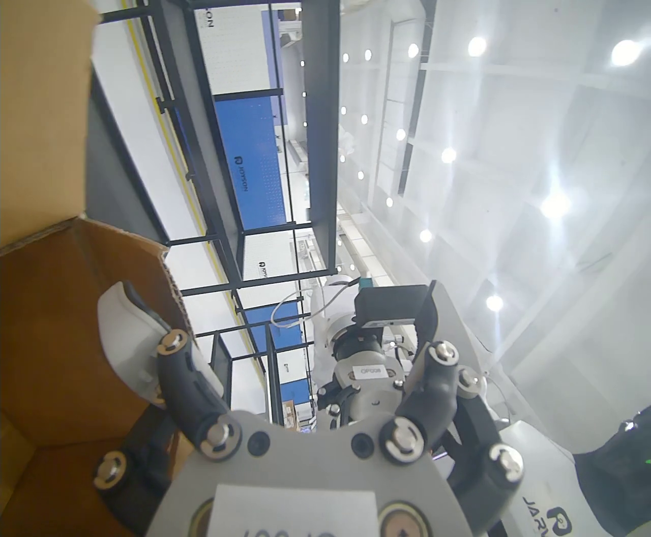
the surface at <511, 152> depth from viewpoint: 3.2 metres
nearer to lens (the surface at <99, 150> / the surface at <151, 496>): the surface at <151, 496>
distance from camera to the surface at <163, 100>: 2.2 metres
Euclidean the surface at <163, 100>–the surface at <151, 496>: 3.1 metres
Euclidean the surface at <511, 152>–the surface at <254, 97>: 3.4 metres
